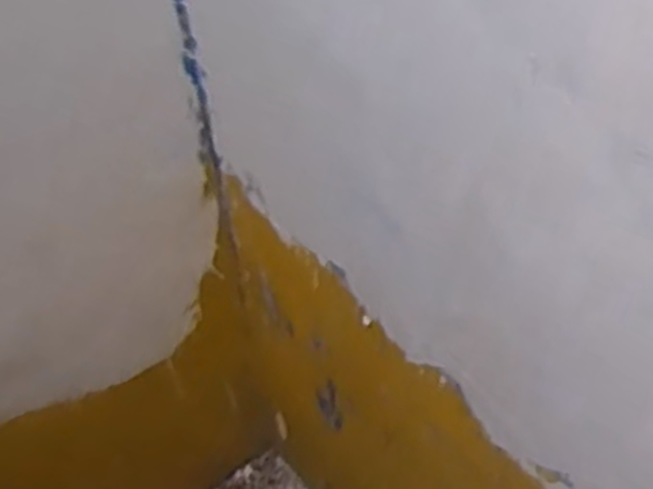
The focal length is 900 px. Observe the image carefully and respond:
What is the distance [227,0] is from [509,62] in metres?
0.440

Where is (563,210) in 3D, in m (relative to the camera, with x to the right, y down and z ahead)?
(0.177, -0.025, 0.661)

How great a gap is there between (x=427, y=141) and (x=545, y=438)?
0.988 ft

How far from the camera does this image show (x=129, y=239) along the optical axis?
1217 mm

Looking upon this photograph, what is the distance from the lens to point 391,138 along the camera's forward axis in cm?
82.1

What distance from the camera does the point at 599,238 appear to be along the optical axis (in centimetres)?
63.9

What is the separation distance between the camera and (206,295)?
4.404ft

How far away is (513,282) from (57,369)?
2.380 ft

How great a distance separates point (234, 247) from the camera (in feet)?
4.222

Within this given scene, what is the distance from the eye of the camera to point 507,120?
0.667 m

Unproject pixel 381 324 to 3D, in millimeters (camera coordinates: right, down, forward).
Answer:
(65, 92, 1008)

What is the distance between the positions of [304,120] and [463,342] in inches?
11.58

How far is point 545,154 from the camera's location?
645 millimetres

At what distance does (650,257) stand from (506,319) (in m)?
0.207

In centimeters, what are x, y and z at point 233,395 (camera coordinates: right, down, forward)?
(-15.6, 26.3, 155.1)

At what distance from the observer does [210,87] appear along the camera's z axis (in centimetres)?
109.7

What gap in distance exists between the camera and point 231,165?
45.89 inches
